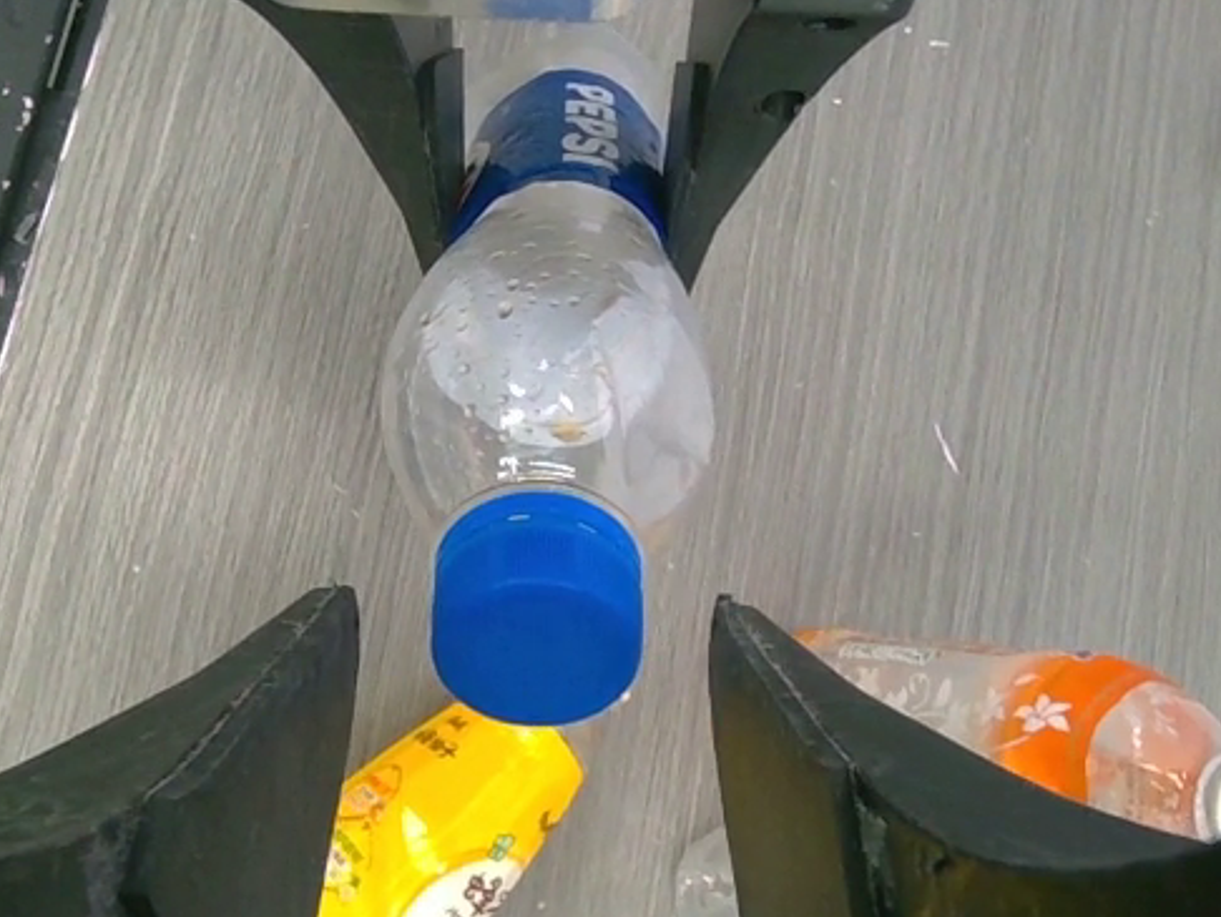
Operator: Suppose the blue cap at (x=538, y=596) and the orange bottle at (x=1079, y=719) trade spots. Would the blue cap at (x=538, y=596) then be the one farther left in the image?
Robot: No
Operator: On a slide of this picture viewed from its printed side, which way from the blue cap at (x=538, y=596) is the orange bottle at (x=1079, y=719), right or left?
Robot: Right
